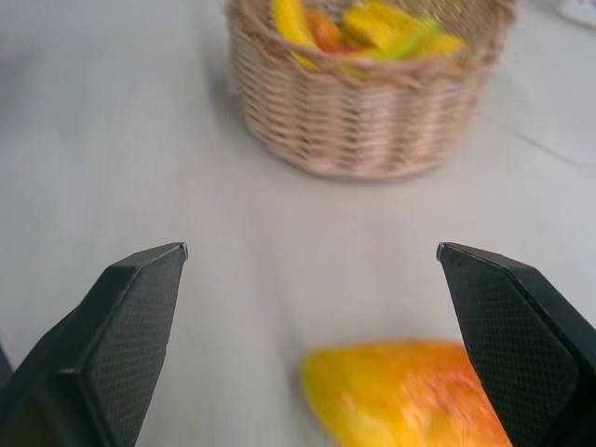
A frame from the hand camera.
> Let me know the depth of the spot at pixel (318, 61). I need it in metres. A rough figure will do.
0.21 metres
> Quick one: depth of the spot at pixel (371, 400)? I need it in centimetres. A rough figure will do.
16 centimetres
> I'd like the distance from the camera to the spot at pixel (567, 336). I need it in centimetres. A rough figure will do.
6 centimetres
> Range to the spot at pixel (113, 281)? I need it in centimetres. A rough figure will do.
7 centimetres
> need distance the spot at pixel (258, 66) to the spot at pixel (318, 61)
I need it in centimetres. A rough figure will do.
5 centimetres
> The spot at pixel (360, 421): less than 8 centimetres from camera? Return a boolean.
false
